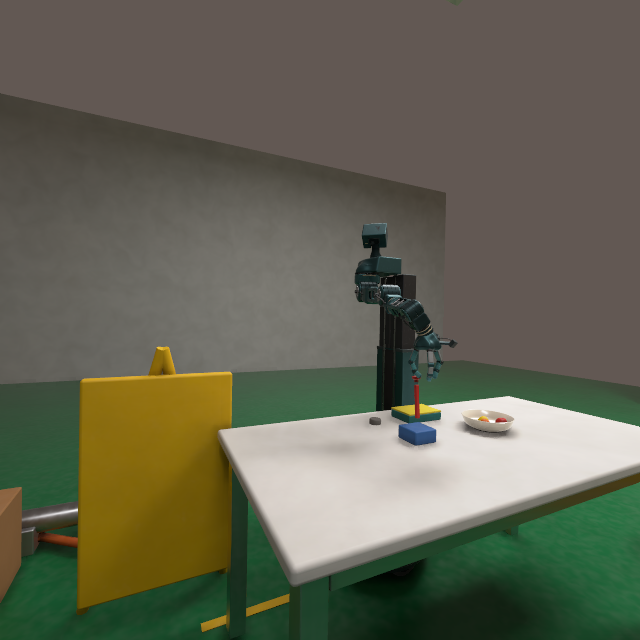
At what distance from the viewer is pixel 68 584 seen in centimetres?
155.7

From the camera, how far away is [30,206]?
594.5 cm

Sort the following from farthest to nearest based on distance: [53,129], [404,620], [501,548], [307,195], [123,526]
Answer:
[307,195], [53,129], [501,548], [404,620], [123,526]

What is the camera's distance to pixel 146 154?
667.8 centimetres

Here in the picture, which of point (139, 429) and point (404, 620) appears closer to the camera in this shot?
point (139, 429)

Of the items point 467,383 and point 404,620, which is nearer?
point 404,620

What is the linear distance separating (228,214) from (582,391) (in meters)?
7.475

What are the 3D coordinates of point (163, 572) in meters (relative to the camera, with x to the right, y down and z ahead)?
(-0.589, 0.951, 1.317)

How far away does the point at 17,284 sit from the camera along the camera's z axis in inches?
231.78

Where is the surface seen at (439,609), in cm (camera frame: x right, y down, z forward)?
(49.9, 120.8, 146.0)

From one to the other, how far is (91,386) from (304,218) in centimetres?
734.3

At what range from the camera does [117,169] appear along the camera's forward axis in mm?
6479

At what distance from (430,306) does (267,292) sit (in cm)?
467.5

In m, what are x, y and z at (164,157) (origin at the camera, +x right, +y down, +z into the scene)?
(-3.029, -3.165, 6.811)

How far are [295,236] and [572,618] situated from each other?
7.438 meters

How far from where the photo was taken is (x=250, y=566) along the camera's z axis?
1690 mm

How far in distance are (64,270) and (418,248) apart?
26.205 ft

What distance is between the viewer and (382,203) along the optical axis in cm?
898.2

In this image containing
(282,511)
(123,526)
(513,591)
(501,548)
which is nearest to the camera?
(282,511)

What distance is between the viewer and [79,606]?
1.206 m

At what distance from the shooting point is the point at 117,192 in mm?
6484

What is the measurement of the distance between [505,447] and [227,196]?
23.900 ft

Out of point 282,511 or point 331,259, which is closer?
point 282,511
